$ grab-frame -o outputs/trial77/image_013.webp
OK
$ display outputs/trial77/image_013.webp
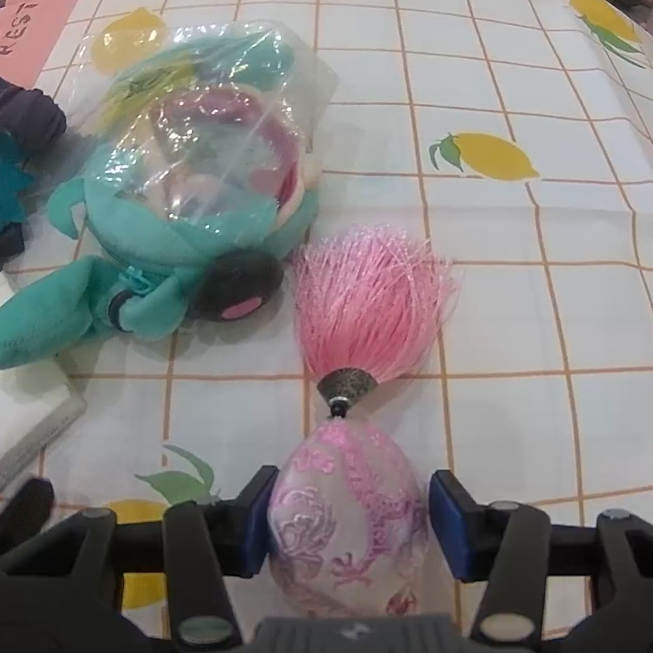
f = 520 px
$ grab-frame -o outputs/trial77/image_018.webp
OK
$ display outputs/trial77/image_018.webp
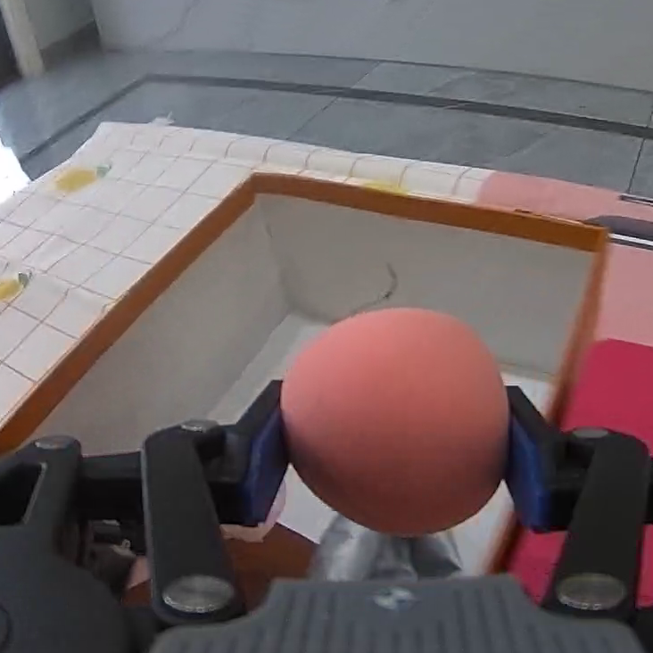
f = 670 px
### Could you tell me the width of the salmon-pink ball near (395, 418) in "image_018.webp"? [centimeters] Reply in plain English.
For the salmon-pink ball near (395, 418) in "image_018.webp", the width is 3.9 centimetres.

